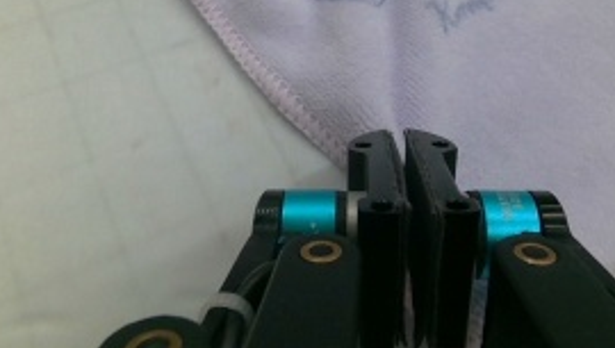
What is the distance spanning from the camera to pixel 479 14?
135 millimetres

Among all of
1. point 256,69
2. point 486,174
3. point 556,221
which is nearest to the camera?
point 556,221

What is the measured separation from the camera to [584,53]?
0.133 metres

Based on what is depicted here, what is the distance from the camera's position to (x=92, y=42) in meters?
0.132

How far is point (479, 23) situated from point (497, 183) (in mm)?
53

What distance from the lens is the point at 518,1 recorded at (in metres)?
0.142

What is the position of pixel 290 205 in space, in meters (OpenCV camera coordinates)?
(-0.003, 0.005, 0.083)

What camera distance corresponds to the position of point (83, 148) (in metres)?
0.119

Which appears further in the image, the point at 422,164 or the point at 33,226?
the point at 33,226

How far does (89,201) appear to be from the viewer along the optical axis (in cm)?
11.3

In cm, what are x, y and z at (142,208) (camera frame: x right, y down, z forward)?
(-3.6, 0.7, 11.3)

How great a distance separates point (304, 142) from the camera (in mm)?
116

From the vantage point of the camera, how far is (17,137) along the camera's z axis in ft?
0.392

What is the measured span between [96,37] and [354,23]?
0.068 m

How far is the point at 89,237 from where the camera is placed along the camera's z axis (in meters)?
0.109

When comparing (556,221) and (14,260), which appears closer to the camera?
(556,221)

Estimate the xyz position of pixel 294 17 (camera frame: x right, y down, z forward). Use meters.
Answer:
(-0.003, -0.040, 0.124)

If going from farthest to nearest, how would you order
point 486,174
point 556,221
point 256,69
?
point 256,69 → point 486,174 → point 556,221

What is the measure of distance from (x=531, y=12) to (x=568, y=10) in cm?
1.4

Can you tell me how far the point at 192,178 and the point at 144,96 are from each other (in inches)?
1.04

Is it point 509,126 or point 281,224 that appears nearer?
point 281,224

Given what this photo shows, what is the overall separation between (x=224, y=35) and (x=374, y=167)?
0.069m
